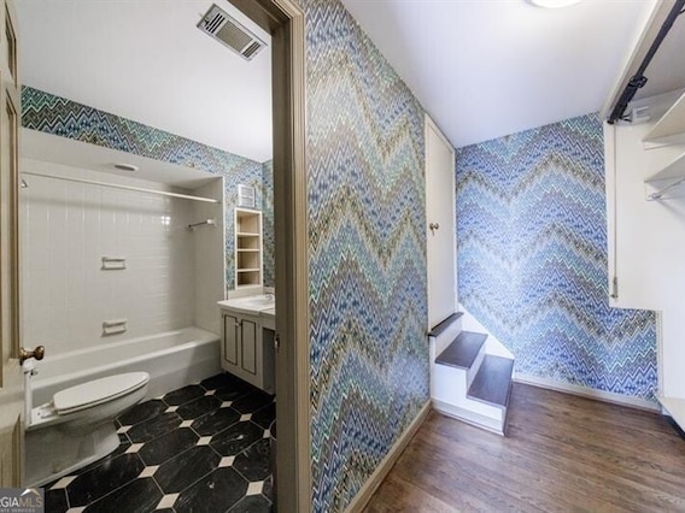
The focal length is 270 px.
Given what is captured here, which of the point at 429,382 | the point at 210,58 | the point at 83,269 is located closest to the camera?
the point at 210,58

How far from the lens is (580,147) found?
2.22 meters

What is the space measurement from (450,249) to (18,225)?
2.87 meters

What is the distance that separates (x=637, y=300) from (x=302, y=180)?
265 cm

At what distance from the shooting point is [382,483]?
1.44 meters

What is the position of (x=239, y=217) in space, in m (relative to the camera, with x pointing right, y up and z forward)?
(-1.24, 0.48, 3.33)

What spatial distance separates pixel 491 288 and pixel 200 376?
3.11m

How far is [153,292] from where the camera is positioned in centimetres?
315

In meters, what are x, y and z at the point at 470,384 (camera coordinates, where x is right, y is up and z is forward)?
(1.03, -1.01, 2.06)

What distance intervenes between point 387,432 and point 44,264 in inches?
127

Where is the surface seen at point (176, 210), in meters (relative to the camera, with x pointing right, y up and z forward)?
(-2.02, 0.57, 3.39)

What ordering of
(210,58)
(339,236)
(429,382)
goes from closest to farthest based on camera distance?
1. (339,236)
2. (210,58)
3. (429,382)

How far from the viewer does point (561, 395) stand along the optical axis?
2240 millimetres

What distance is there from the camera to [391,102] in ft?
5.62

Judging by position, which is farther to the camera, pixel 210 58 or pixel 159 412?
pixel 159 412

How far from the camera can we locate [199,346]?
277 centimetres

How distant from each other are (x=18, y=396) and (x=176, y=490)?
1112mm

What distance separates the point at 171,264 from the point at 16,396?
2835 mm

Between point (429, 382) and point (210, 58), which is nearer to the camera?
point (210, 58)

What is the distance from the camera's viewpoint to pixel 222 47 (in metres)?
1.57

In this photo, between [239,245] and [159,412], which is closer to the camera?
[159,412]

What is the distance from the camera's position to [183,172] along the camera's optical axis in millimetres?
2842

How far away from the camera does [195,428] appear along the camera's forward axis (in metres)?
2.01
